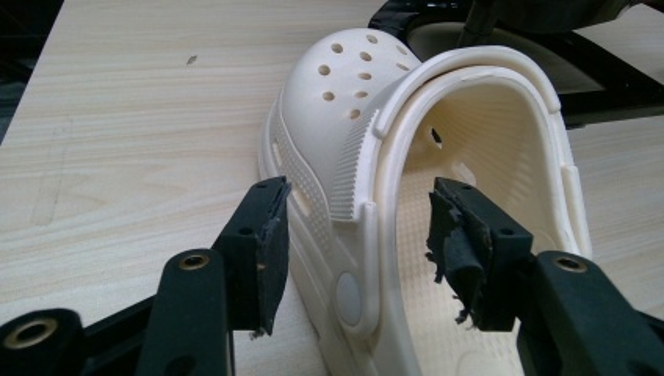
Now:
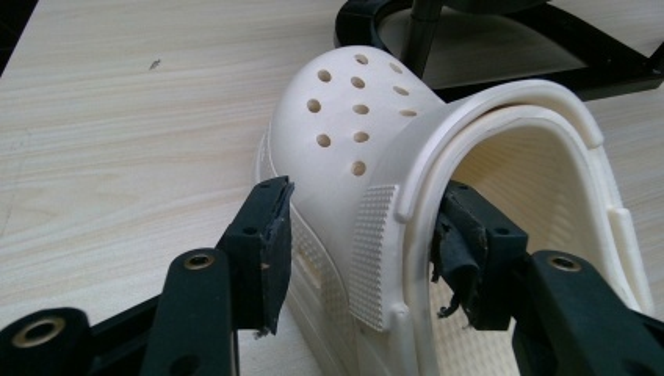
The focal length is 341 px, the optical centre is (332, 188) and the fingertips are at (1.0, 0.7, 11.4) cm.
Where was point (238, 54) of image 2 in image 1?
[274, 55]
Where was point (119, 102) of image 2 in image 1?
[159, 94]
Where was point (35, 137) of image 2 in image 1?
[76, 123]
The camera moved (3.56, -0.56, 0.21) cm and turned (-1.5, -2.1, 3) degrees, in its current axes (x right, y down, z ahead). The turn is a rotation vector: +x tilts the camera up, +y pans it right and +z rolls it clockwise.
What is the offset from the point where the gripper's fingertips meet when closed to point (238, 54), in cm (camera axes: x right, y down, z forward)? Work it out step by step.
Match in image 1: (274, 55)
Lens distortion: small
With the camera's turn undone = (274, 55) rotated by (1.5, 2.1, -3) degrees = (279, 48)
Disparity in x = 279 - 238 = 41 px
Pixels from centre = 279 - 332 = -53 px
Depth = (focal length × move right - pixels from centre × move ahead) / disparity = (341 × 3.56 - (-53) × 0.21) / 41 = (1213.96 - (-11.13)) / 41 = 1225.09 / 41 = 29.9 cm
Right of the camera = (x - centre x) × depth / focal length = (238 - 332) × 29.9 / 341 = -8.2 cm
Down from the camera = (y - centre y) × depth / focal length = (54 - 188) × 29.9 / 341 = -11.7 cm
Offset = (right, down, depth) - fingertips = (-8.2, -11.7, 29.9) - (1.0, 0.7, 11.4) = (-9.2, -12.4, 18.5) cm
Is that point where the fingertips would close? no
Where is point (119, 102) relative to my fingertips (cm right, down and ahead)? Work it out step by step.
Match in image 1: (159, 94)
Lens distortion: small
With the camera's turn undone = (159, 94) rotated by (1.5, 2.1, -3) degrees = (168, 95)
Disparity in x = 168 - 119 = 49 px
Pixels from centre = 168 - 332 = -164 px
Depth = (focal length × move right - pixels from centre × move ahead) / disparity = (341 × 3.56 - (-164) × 0.21) / 49 = (1213.96 - (-34.44)) / 49 = 1248.4 / 49 = 25.5 cm
Right of the camera = (x - centre x) × depth / focal length = (119 - 332) × 25.5 / 341 = -15.9 cm
Down from the camera = (y - centre y) × depth / focal length = (102 - 188) × 25.5 / 341 = -6.4 cm
Offset = (right, down, depth) - fingertips = (-15.9, -6.4, 25.5) - (1.0, 0.7, 11.4) = (-16.9, -7.1, 14.1) cm
Is that point where the fingertips would close? no
